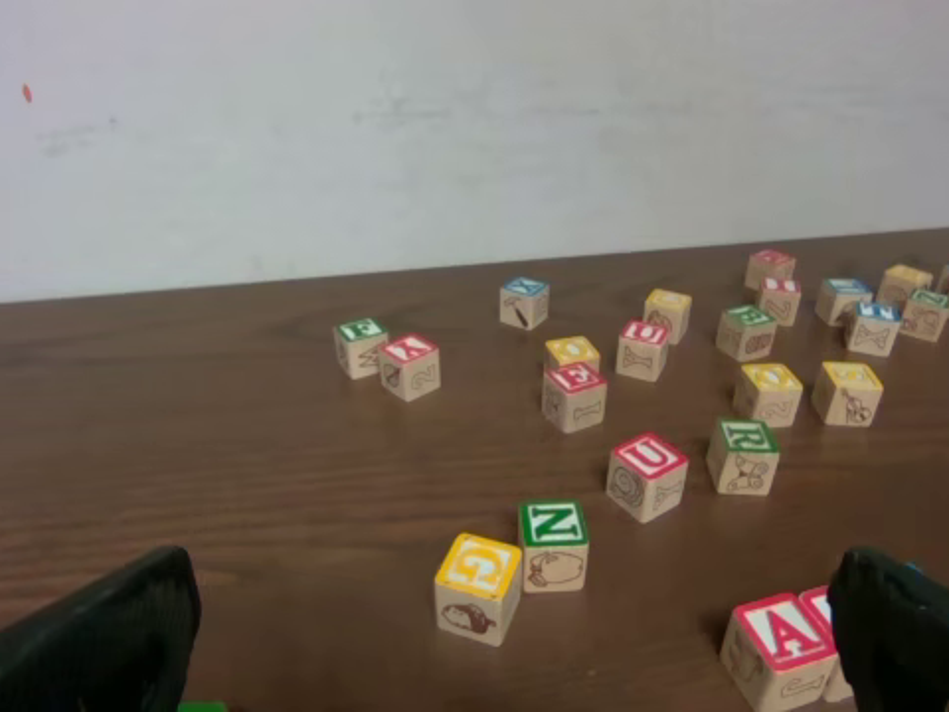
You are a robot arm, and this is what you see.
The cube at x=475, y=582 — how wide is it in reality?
3.6cm
